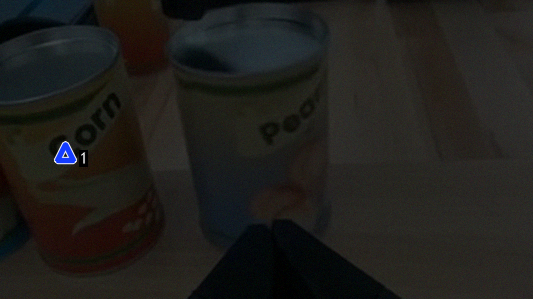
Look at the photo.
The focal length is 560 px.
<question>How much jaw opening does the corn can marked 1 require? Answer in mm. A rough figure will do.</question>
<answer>61</answer>
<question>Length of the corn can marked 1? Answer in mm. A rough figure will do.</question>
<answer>117</answer>
